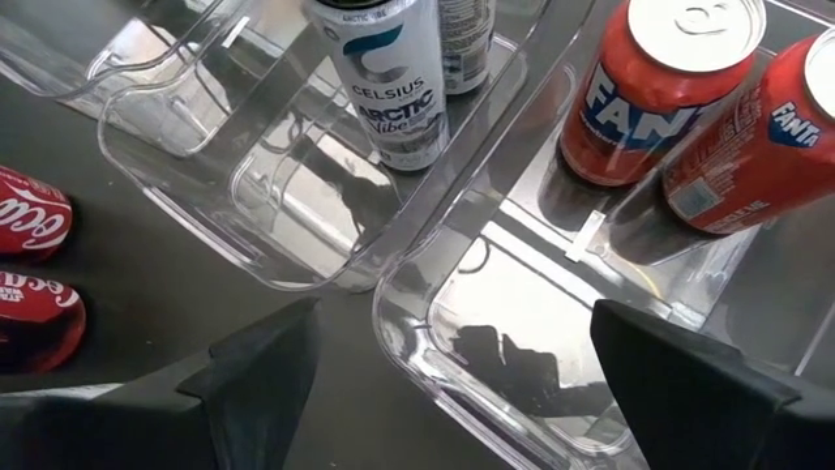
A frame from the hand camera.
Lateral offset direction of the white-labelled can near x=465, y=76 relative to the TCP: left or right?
Right, no doubt.
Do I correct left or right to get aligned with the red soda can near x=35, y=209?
Should be left.
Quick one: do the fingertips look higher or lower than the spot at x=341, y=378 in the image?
The fingertips are higher in the image.
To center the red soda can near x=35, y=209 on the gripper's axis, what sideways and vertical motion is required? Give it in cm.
It's 28.9 cm left and 3.2 cm down in the gripper's frame.
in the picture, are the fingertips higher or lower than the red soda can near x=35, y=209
In the picture, the fingertips appear lower than the red soda can near x=35, y=209.
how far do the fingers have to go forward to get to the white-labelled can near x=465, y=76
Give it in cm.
Something like 22.2 cm.
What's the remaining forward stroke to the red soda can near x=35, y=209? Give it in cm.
Something like 19.4 cm.
